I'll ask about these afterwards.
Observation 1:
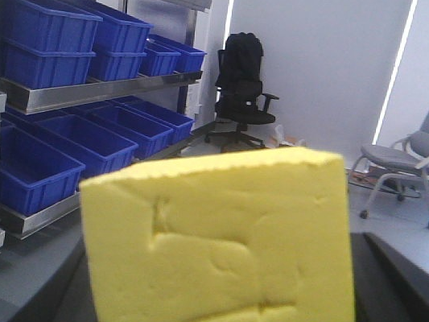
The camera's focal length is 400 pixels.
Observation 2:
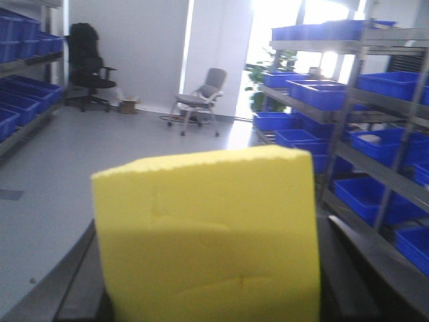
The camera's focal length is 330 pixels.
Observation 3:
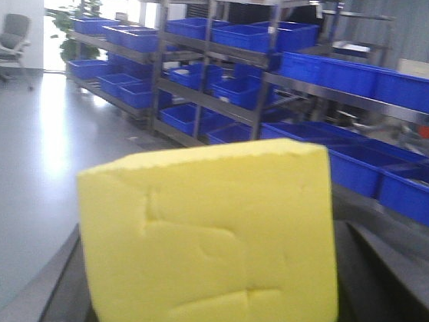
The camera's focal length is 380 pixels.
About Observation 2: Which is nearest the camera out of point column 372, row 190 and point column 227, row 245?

point column 227, row 245

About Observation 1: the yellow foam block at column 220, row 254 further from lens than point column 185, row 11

no

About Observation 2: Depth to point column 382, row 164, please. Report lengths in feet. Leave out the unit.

6.9

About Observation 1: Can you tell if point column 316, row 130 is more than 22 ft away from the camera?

no

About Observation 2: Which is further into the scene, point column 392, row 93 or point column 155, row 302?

point column 392, row 93

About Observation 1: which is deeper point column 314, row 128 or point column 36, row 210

point column 314, row 128

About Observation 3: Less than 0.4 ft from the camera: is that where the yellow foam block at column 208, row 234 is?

yes

